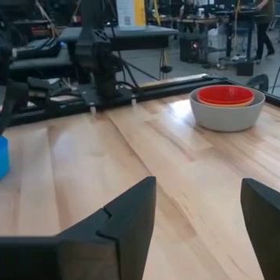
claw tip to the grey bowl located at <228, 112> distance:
39.8 centimeters.
